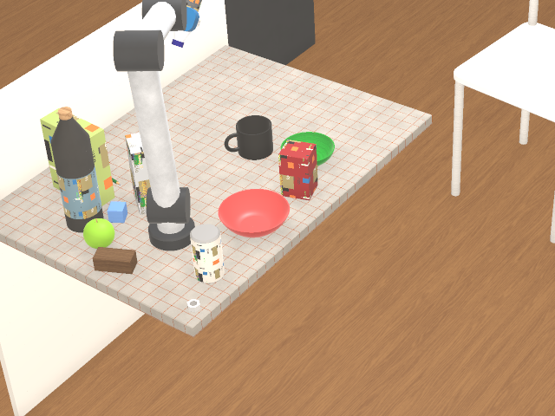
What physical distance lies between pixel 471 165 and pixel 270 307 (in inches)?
37.25

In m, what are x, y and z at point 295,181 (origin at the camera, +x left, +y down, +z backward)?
(-0.042, -0.062, -2.983)

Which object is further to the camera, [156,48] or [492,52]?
[492,52]

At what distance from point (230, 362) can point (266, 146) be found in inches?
28.58

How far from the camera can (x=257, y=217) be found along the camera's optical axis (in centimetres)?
295.5

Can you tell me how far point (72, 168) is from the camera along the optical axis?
284.1 cm

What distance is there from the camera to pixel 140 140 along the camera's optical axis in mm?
2930

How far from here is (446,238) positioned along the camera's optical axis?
3.94 meters

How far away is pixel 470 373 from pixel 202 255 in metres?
1.07

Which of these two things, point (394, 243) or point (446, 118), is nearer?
point (394, 243)

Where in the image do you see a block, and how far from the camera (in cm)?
(117, 211), 295.4 cm

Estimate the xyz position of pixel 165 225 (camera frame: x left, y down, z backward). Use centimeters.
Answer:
(25.4, 4.0, -286.2)

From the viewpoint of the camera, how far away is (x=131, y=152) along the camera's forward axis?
2.90 meters

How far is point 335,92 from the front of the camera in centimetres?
338.0

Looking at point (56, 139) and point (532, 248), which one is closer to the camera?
point (56, 139)

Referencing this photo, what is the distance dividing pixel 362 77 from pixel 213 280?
209.9 centimetres

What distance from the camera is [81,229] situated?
2.95 metres

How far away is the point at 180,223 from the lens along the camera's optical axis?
2859 millimetres
